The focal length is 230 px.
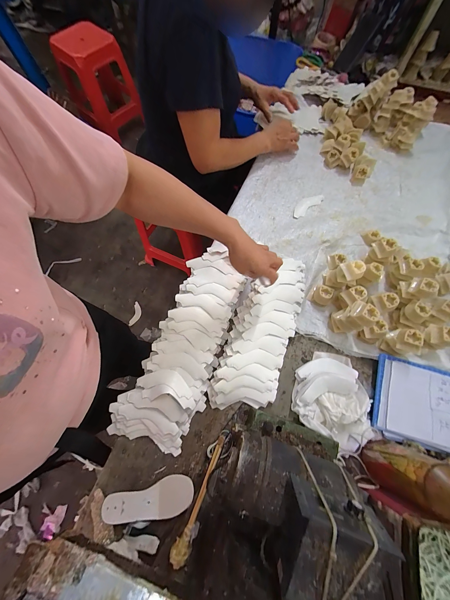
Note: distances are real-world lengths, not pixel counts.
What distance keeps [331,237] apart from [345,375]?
0.35m

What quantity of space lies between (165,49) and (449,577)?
972 mm

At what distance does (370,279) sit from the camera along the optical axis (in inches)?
20.35

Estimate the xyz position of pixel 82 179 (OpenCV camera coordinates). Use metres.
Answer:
(-0.140, -0.118, 0.221)

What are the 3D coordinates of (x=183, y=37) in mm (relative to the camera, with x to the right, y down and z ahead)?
(-83, -530, 456)

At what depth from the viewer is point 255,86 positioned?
0.73 meters

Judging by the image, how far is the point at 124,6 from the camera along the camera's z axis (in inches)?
63.87

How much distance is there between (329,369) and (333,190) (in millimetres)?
547

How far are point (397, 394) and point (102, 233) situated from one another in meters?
1.65

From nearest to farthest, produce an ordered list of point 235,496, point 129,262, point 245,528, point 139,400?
point 235,496, point 245,528, point 139,400, point 129,262

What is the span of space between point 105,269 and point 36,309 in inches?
50.72

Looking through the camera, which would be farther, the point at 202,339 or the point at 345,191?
the point at 345,191

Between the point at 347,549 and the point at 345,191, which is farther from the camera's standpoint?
the point at 345,191

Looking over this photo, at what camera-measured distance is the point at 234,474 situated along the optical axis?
0.29 meters

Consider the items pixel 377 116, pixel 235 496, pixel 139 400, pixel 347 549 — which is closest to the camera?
pixel 347 549

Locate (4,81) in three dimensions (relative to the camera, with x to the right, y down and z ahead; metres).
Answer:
(-0.150, -0.149, 0.153)

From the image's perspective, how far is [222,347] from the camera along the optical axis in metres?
0.50

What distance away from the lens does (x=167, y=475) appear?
410 mm

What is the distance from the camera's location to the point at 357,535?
0.22 metres

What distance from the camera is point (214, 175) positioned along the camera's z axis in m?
0.65

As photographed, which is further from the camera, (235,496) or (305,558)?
(235,496)

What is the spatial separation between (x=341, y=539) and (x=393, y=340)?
1.247ft

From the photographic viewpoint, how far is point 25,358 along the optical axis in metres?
0.19
